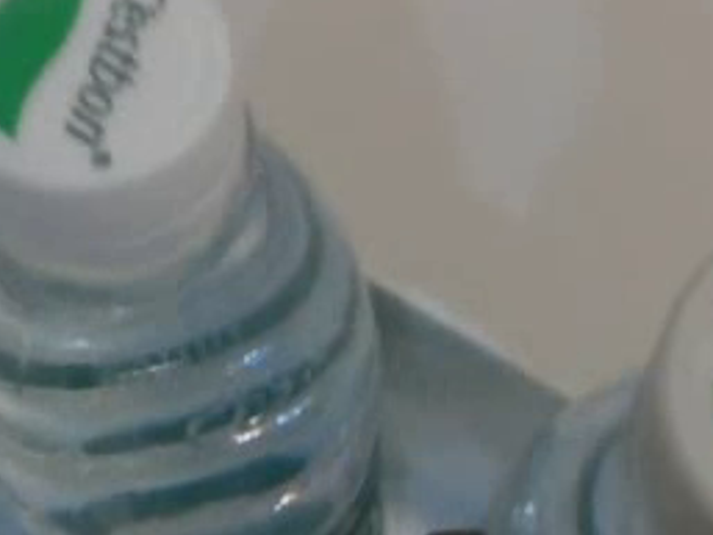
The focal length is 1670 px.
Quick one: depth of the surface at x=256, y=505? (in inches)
Somewhere near 9.3 in.
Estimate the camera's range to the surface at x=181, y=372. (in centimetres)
Around 20.9 cm.
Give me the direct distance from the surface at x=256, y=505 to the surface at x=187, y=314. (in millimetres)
roughly 45 mm
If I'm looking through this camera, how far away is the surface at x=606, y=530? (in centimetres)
The surface at x=606, y=530 sits about 14.3 cm away.
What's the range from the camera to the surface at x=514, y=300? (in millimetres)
Its depth is about 380 mm.
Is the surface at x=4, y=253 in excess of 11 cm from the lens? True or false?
true
